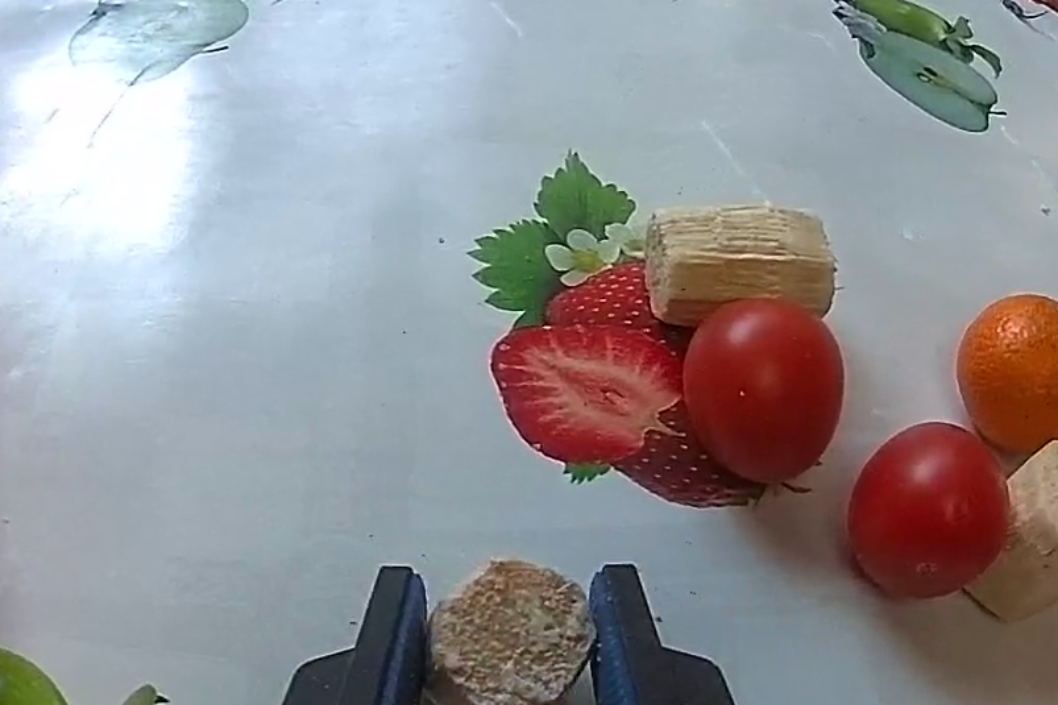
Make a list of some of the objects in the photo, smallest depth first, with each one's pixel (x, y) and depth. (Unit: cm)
1. red tomato: [929, 511], 12.3 cm
2. red tomato: [763, 377], 13.8 cm

